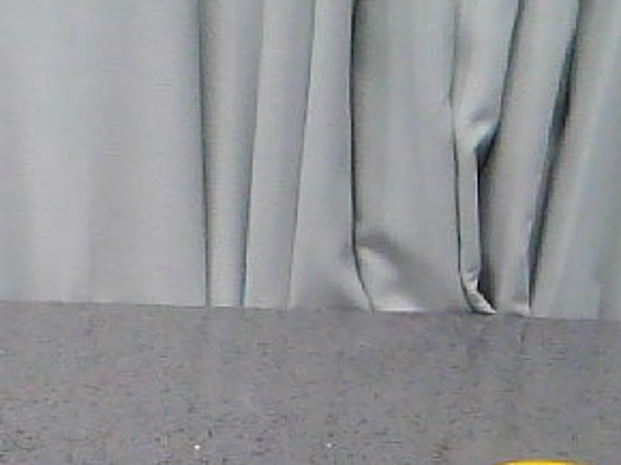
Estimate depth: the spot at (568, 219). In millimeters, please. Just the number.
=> 768
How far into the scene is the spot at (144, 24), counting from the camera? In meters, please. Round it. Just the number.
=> 0.68
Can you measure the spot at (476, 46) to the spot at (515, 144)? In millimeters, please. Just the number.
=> 76
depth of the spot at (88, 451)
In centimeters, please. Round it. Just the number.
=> 55
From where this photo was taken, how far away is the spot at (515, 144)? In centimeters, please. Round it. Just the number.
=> 74
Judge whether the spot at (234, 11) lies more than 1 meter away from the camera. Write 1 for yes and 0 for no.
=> 0
